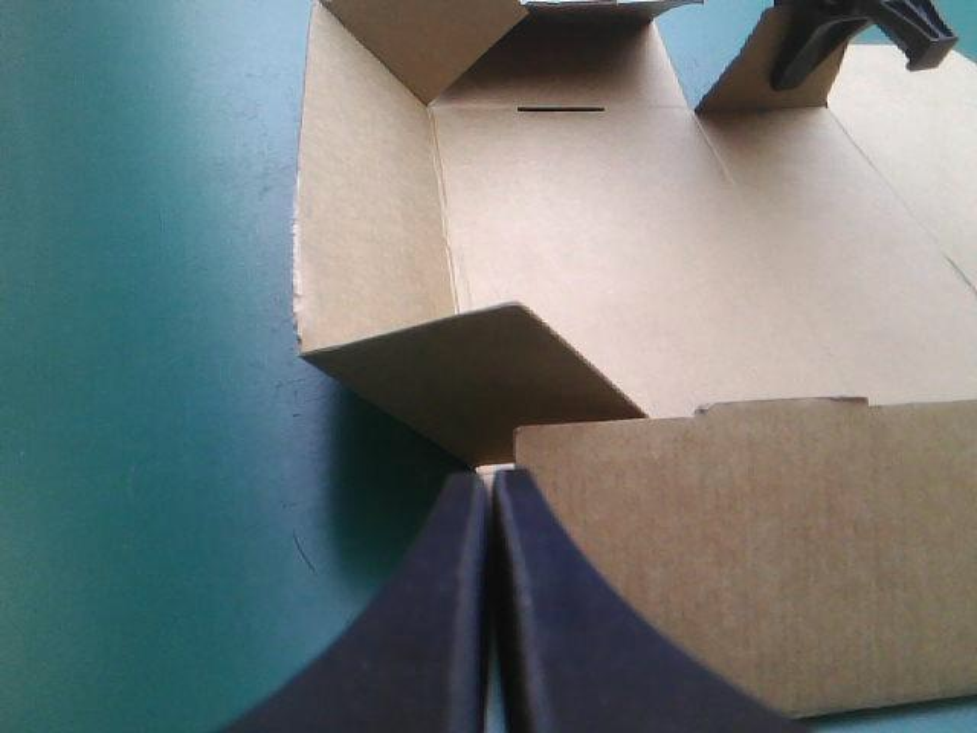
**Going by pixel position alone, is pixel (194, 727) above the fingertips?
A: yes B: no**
B

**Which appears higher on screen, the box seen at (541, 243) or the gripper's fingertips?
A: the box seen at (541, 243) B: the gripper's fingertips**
A

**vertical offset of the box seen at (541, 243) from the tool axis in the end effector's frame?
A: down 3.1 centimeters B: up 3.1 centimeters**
A

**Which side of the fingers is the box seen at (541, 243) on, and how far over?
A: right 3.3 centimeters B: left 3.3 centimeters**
A

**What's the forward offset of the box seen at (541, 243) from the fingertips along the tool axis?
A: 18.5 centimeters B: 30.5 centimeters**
B

